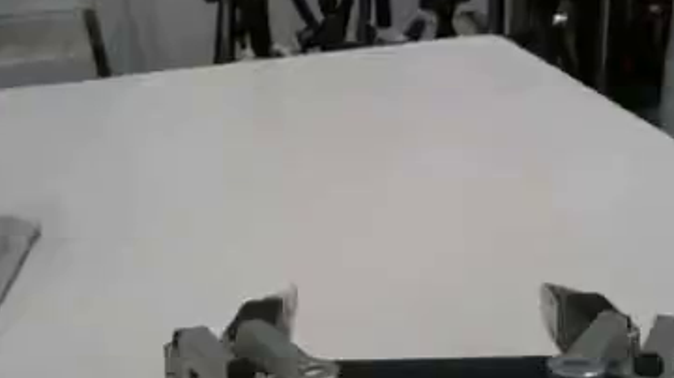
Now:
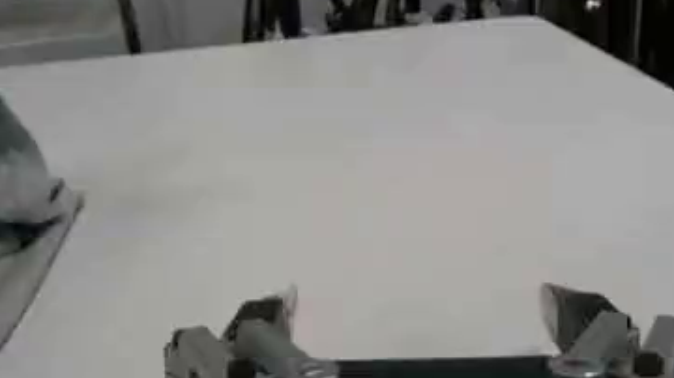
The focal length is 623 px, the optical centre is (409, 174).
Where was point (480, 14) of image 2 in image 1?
[451, 29]
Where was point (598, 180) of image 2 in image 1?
[555, 199]
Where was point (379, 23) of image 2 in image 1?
[350, 39]
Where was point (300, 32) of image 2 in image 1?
[271, 50]
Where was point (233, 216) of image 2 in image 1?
[193, 243]
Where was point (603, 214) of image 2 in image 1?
[560, 234]
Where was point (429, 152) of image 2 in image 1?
[391, 174]
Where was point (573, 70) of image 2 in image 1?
[536, 88]
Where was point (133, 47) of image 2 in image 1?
[102, 67]
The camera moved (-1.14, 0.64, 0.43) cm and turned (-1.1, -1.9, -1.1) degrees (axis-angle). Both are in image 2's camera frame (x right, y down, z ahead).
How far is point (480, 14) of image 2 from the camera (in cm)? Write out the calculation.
Same point in image 1: (451, 29)
Lens distortion: small
With the camera's turn undone = (451, 29) rotated by (1.1, 1.9, 1.1) degrees = (475, 17)
Parallax in x = 475 − 480 = -5 px, too small to triangulate
Depth by eye ≈ 136.3 cm
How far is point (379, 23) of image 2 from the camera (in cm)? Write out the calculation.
Same point in image 1: (350, 39)
Lens distortion: small
With the camera's turn undone = (350, 39) rotated by (1.1, 1.9, 1.1) degrees = (373, 26)
Parallax in x = 373 − 379 = -6 px, too small to triangulate
Depth by eye ≈ 124.0 cm
